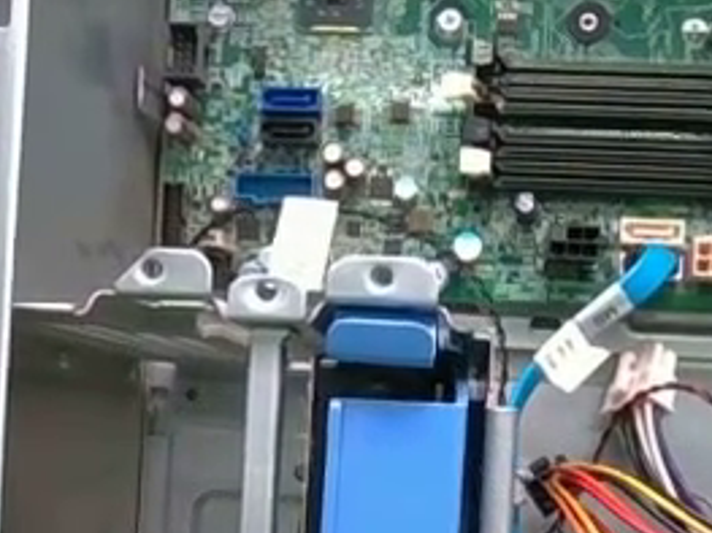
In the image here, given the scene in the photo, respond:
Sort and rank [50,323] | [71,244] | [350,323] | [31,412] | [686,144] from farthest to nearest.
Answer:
[686,144] > [71,244] > [31,412] > [50,323] > [350,323]

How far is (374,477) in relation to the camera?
0.162 meters

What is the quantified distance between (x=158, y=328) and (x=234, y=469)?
123 mm

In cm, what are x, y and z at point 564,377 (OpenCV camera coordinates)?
(4.8, 2.6, 24.6)

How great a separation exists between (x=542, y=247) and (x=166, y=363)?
116 mm

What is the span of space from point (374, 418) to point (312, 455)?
12 mm

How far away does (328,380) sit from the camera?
16.6 cm

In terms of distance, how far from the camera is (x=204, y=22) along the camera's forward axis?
0.322m

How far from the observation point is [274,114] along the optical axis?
1.029ft

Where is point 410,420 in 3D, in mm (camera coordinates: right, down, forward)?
(8, 24, 163)

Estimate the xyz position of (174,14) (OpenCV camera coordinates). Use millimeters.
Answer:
(-53, -72, 324)

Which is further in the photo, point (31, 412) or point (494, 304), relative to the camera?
point (494, 304)

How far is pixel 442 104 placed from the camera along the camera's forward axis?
0.313 meters

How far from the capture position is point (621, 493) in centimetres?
24.6

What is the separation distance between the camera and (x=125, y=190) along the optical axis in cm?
29.5

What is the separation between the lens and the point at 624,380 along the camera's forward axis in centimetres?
29.8

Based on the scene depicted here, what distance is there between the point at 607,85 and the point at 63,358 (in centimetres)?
16.4

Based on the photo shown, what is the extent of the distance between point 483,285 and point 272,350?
14.5 centimetres

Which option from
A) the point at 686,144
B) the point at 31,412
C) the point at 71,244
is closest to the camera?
the point at 31,412

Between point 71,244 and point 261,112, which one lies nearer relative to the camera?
point 71,244

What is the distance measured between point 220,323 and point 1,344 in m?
0.046

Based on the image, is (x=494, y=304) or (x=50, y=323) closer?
(x=50, y=323)

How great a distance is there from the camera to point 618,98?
0.303m
